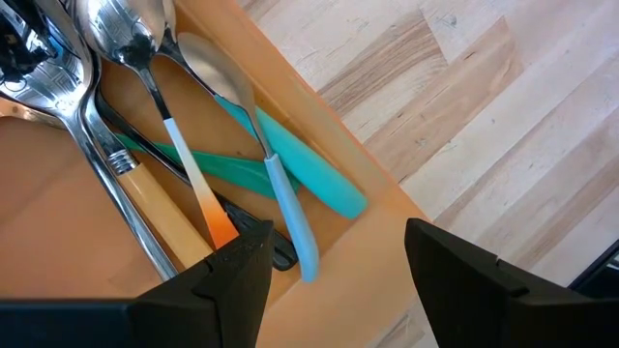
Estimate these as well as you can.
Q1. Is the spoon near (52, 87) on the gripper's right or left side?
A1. That's left.

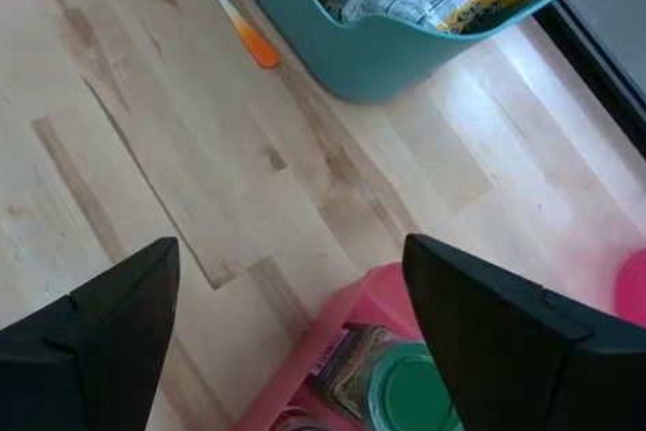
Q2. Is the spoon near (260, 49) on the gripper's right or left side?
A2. That's left.

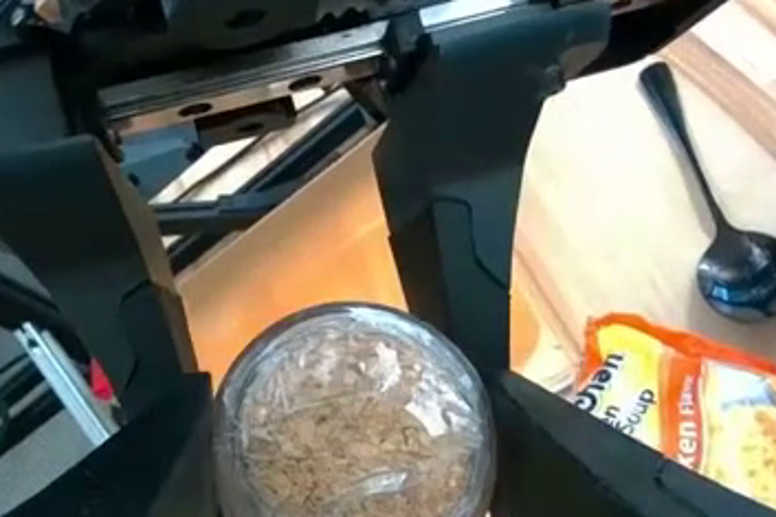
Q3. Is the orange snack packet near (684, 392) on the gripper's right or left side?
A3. That's right.

